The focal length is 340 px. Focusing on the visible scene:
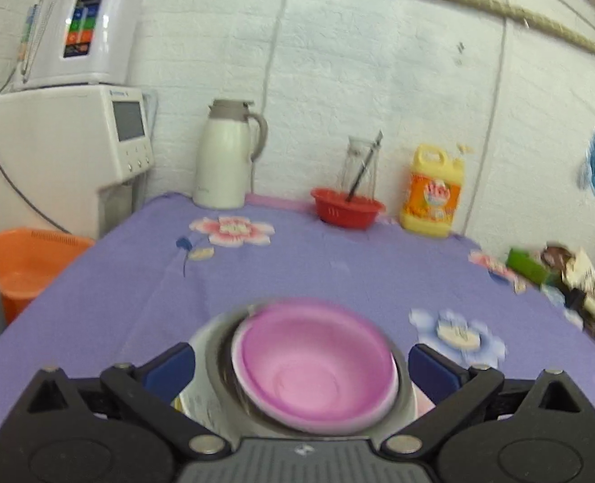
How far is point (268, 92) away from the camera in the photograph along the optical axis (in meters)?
0.807

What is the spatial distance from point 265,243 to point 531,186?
928 millimetres

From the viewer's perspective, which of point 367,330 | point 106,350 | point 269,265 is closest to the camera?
point 367,330

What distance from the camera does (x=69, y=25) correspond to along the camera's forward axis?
50.4cm

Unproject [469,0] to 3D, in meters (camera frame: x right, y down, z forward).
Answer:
(0.489, -0.722, 0.698)

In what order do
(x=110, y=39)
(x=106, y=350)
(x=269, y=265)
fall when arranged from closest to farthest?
(x=106, y=350) → (x=269, y=265) → (x=110, y=39)

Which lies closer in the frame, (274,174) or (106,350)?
(106,350)

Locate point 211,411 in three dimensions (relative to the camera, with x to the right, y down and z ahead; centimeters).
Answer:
(-5.7, 10.8, 19.2)

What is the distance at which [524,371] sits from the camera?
0.324 m

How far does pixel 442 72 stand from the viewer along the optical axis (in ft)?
2.633

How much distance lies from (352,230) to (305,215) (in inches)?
4.80

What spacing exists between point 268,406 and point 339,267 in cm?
38.6

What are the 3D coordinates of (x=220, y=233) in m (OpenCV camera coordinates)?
(-0.140, -0.016, 0.599)

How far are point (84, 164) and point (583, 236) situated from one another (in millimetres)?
1676

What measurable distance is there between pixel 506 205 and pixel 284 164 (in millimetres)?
723

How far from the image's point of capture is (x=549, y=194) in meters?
0.938

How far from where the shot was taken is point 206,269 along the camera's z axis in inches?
17.98

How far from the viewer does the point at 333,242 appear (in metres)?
0.655

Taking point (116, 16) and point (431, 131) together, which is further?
point (431, 131)

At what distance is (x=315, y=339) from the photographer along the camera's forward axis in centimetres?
23.6

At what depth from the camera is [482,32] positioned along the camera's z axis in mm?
755

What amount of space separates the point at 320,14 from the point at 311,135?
344mm

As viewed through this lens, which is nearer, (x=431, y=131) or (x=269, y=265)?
(x=269, y=265)
